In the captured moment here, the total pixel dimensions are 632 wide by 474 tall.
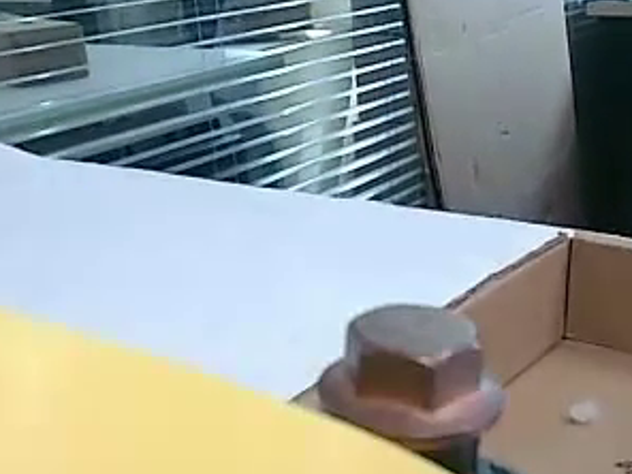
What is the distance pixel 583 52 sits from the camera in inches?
76.83

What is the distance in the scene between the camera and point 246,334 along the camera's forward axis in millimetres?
428

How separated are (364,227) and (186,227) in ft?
0.349

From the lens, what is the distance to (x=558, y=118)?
5.996 ft

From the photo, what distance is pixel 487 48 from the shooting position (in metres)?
1.636

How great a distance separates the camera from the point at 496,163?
1.672 meters

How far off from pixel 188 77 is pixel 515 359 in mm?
1140

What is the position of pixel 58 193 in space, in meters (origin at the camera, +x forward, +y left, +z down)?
(0.682, 0.172, -0.028)

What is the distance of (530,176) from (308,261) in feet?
4.348

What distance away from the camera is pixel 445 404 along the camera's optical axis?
118 mm

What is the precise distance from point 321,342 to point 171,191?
0.914ft

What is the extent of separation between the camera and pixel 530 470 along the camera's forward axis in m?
0.291

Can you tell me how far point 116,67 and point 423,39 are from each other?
45.1 cm

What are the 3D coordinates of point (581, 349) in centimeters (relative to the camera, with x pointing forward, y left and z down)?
(36.1, -10.2, 4.3)

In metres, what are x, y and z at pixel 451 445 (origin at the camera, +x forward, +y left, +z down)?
(0.117, -0.017, 0.026)

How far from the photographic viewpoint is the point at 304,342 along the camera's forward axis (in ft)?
1.358

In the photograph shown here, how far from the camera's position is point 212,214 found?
605 millimetres

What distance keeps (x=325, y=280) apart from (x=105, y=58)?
1.013 meters
